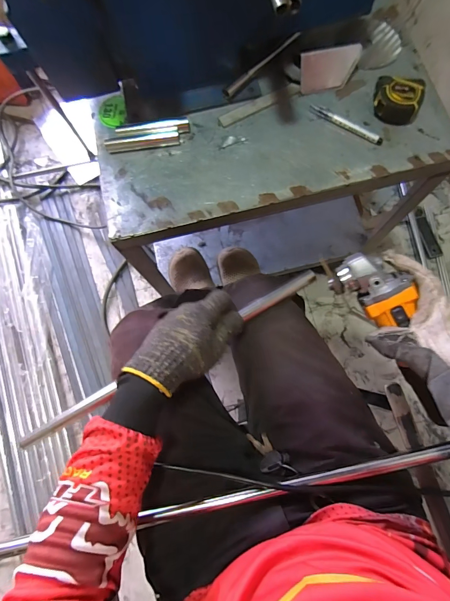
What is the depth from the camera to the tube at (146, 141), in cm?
56.4
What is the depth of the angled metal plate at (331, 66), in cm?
56.0
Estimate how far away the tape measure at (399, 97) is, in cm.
54.9
